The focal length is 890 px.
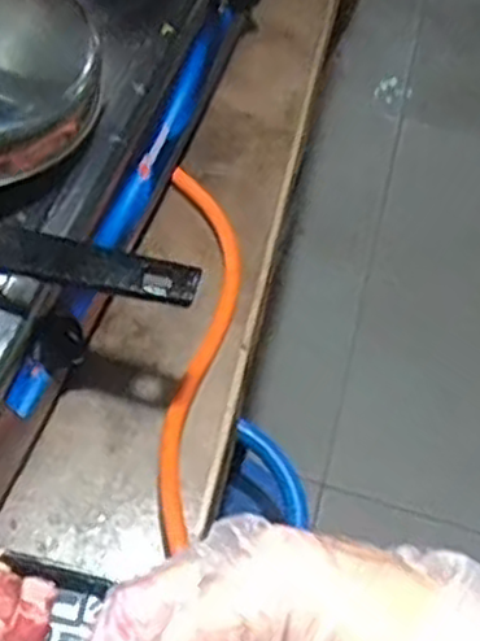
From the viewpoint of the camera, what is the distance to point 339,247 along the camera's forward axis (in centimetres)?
161.7

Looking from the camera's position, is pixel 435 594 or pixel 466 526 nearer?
pixel 435 594

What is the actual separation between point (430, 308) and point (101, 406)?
106.1 centimetres

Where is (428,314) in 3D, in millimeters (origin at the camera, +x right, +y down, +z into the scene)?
(341, -13, 1662)

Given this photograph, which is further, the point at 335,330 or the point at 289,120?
the point at 335,330

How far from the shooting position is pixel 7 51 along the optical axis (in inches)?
30.13

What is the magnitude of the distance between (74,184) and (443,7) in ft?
4.625

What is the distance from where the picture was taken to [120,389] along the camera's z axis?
72.1 centimetres

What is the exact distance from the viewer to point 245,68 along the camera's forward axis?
35.18 inches

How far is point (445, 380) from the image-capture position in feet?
5.237

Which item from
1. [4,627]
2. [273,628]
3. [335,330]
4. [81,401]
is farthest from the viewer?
[335,330]

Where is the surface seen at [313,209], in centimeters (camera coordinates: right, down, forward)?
(13.1, -20.2, 161.6)

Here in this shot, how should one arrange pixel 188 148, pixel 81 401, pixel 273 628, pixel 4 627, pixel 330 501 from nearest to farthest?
pixel 273 628 → pixel 4 627 → pixel 81 401 → pixel 188 148 → pixel 330 501

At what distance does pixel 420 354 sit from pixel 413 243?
0.724 ft

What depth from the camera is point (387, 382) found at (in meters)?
1.554

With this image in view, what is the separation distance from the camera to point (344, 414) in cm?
146.6

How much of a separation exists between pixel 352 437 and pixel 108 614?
1198 millimetres

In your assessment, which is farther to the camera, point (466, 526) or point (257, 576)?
point (466, 526)

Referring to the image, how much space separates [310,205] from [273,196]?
790 mm

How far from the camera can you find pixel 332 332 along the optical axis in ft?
5.064

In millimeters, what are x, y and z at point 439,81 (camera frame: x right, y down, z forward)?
(400, -485, 1808)

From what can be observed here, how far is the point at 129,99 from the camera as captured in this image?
0.729 m

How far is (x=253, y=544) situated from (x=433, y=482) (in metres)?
1.241
